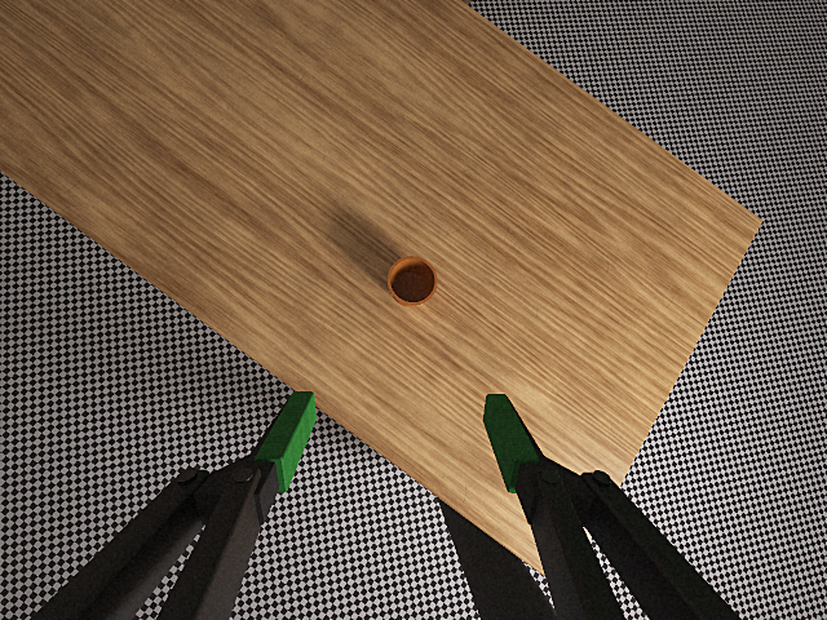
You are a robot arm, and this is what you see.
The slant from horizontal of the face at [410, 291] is 0°.
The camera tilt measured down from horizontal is 80°.
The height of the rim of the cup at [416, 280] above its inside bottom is 3.8 centimetres.
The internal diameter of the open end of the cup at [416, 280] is 4.5 centimetres.
